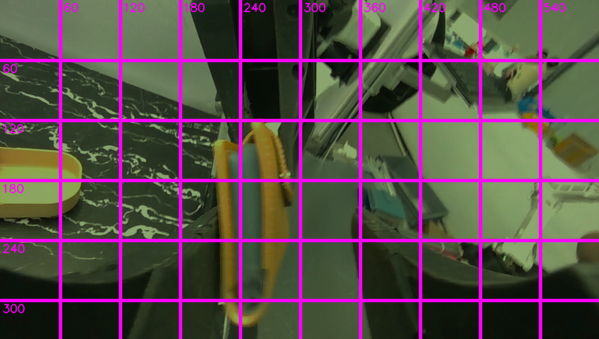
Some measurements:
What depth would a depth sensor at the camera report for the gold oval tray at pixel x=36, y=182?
47.0 cm.

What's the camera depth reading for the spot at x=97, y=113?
62.2 cm.

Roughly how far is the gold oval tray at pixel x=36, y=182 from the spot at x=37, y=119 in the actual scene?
14.8 cm.

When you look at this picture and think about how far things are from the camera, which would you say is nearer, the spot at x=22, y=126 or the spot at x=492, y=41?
The spot at x=22, y=126.

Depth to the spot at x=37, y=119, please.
54.5 cm.

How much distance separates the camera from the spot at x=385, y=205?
82.5 cm.

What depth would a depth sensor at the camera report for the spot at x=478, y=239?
220.8 cm.

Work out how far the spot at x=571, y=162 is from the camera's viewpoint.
194.1 cm.

